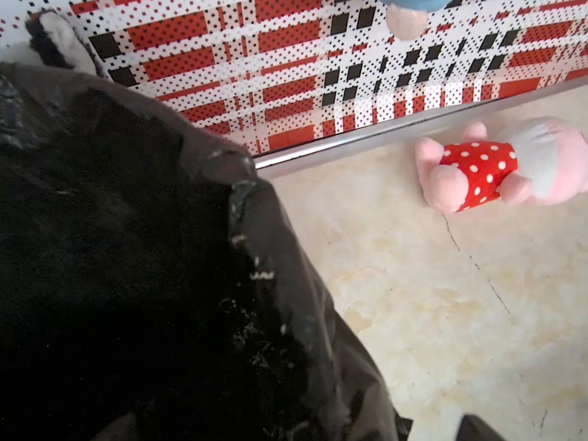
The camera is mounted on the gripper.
depth separation point (81, 60) to point (326, 107):
8.6 inches
camera proximity point (373, 5) vs point (367, 63):
Point (373, 5)
estimated depth of point (561, 331):
14.3 inches
estimated depth of point (580, 196):
17.3 inches
camera range to point (367, 255):
15.8 inches
